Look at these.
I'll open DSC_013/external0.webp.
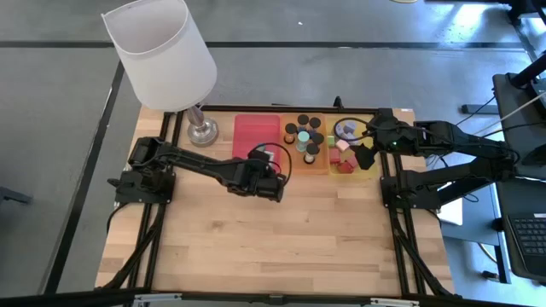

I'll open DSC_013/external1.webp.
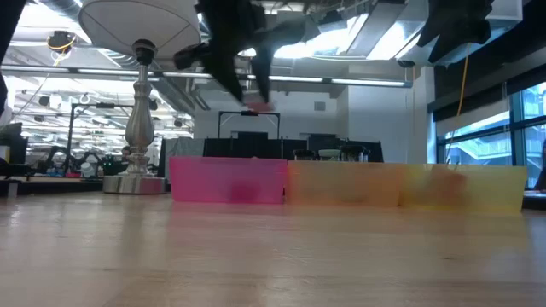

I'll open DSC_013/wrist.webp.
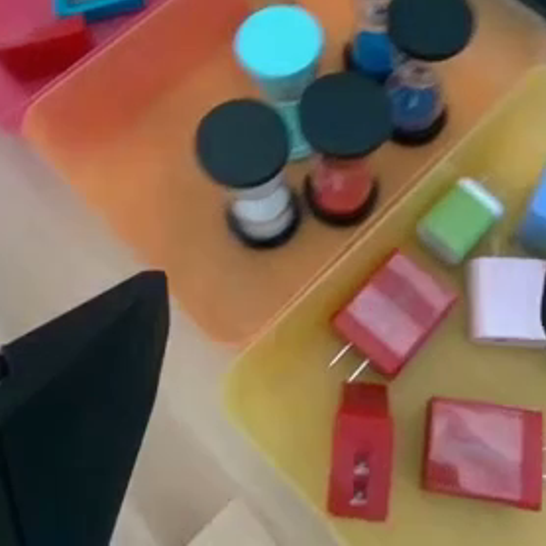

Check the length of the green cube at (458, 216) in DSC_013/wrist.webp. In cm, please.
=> 4.6 centimeters
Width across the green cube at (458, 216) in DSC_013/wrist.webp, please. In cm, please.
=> 3.1 centimeters
